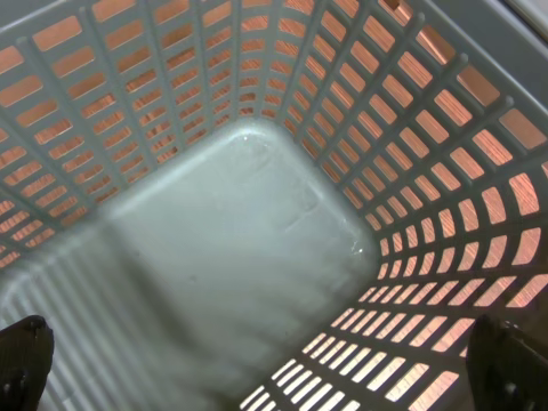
From the viewpoint of this shot, is point (328, 169) under 500 mm away? (Y/N) -> Y
From the viewpoint of this shot, is point (299, 346) under 900 mm away? (Y/N) -> Y
From the viewpoint of this shot, is point (147, 172) under 900 mm away? (Y/N) -> Y
From the viewpoint of this shot, is point (17, 151) under 100 mm away? (Y/N) -> N
From the viewpoint of this shot, is point (83, 48) under 170 mm away? (Y/N) -> N
From the viewpoint of this shot, is point (46, 133) under 640 mm away? (Y/N) -> Y
distance from camera to point (341, 331)? No need to be exact. -> It's 329 mm away.
